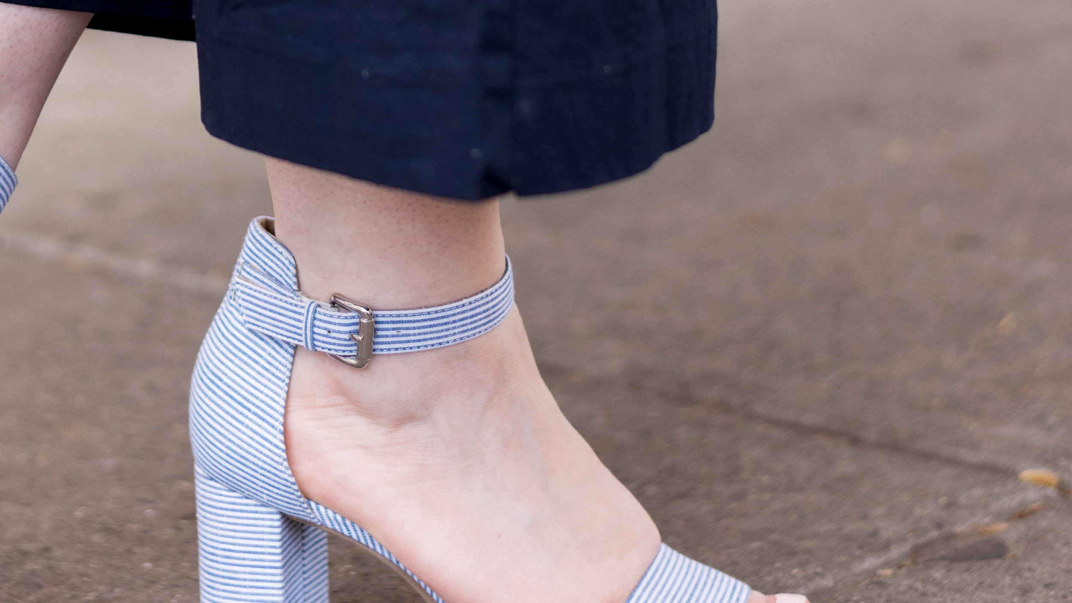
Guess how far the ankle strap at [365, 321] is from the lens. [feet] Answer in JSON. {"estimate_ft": 4.4}
